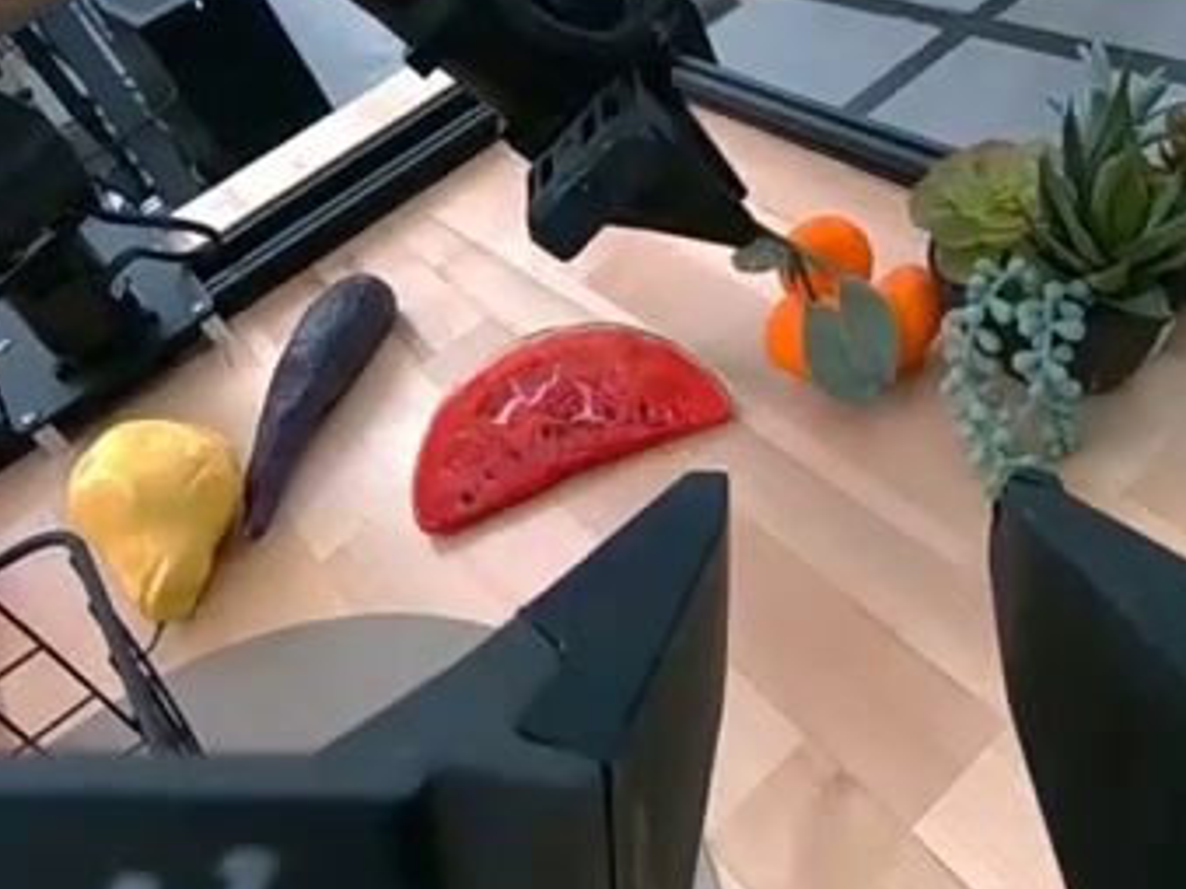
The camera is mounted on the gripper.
If a grasp were aimed at the exact centre of this view, on which side of the eggplant would the gripper close, left or right? Answer: Right
If arms enter from the left and right edges of the photo and the nearer arm always does the grasp, should the right arm take the eggplant? Answer: No
